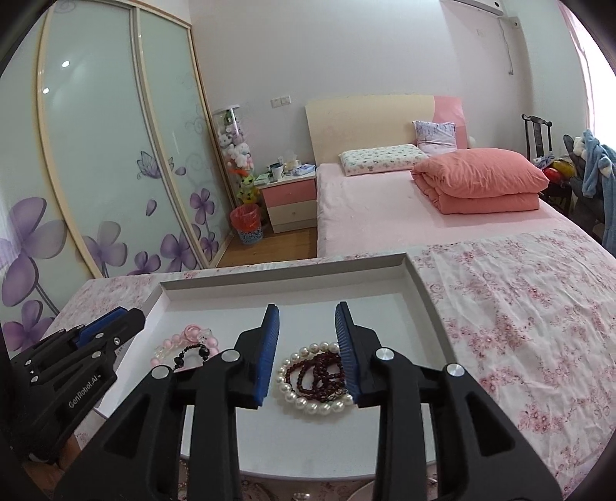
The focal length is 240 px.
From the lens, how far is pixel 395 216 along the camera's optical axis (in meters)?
1.042

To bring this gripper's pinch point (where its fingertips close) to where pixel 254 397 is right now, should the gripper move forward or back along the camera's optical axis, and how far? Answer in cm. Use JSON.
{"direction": "back", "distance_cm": 6.7}

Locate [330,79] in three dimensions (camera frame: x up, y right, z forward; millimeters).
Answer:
(1478, 198, 1674)

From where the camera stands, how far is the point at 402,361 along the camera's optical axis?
7.0 cm

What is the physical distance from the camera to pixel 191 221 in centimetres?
155.8

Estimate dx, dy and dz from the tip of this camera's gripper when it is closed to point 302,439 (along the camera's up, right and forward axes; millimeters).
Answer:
(-102, -5, 4)

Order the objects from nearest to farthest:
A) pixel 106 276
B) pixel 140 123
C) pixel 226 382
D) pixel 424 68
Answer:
pixel 226 382, pixel 106 276, pixel 140 123, pixel 424 68

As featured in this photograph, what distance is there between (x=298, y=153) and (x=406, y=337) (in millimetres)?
2094

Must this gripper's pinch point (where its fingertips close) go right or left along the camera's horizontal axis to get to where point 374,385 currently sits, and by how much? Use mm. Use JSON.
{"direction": "right", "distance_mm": 20}

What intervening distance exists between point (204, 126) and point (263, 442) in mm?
2249

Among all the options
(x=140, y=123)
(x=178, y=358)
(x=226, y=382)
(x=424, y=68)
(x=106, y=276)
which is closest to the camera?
(x=226, y=382)

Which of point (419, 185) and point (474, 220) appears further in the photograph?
point (419, 185)

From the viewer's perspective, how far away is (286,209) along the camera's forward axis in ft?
6.411

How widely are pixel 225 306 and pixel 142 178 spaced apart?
1.281m

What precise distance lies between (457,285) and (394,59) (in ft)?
7.349

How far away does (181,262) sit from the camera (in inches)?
56.13

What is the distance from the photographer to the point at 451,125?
1.634 meters

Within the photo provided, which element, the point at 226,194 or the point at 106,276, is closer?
the point at 106,276

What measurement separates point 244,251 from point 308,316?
1.772 meters

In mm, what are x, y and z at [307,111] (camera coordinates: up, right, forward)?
(1182, -5, 1792)

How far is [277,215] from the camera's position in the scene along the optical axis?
1990 millimetres

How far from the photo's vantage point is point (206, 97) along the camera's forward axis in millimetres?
1753

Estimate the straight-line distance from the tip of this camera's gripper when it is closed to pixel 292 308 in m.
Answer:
0.129

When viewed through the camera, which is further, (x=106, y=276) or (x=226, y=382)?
(x=106, y=276)

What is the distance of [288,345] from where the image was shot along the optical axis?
214mm

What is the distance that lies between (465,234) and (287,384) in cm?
94.9

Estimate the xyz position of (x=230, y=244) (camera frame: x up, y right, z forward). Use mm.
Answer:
(56, -702, 2096)
